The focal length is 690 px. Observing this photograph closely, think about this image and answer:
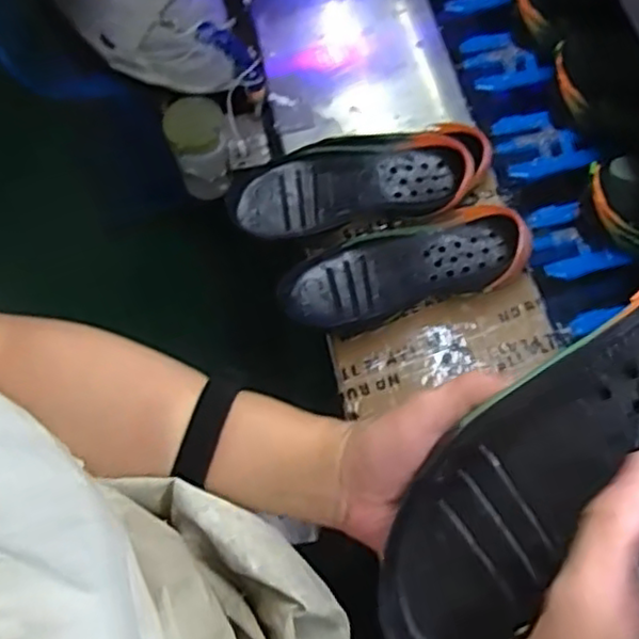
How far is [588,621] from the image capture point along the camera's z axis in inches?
8.82

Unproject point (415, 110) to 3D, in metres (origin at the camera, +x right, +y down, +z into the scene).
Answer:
(0.123, -0.268, 0.865)

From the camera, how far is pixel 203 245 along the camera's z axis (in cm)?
155.3

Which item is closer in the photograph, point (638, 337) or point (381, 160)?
point (638, 337)

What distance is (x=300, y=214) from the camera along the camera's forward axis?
0.760m

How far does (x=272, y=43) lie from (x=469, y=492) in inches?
29.29

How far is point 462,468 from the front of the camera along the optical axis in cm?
38.7

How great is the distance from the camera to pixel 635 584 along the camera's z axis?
0.741 feet

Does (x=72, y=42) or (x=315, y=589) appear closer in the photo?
(x=315, y=589)

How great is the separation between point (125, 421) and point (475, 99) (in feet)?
2.263

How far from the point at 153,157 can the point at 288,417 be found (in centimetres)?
124.4

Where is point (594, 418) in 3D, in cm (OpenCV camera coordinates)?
(14.6, 5.3, 35.8)

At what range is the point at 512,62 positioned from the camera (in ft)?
2.994

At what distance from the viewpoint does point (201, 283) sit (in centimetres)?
159.5

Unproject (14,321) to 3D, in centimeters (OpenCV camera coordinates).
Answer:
(-17.9, 0.0, 43.8)

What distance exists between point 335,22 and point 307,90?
0.424ft

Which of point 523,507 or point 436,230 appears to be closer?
point 523,507

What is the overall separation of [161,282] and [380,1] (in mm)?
877

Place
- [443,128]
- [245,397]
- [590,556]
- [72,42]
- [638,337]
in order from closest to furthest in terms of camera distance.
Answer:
[590,556] < [638,337] < [245,397] < [443,128] < [72,42]

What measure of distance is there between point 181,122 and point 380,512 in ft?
2.034

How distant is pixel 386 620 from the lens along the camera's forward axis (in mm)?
370

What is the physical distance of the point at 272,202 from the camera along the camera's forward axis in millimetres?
764

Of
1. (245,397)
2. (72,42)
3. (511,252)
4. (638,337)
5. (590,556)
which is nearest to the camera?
(590,556)
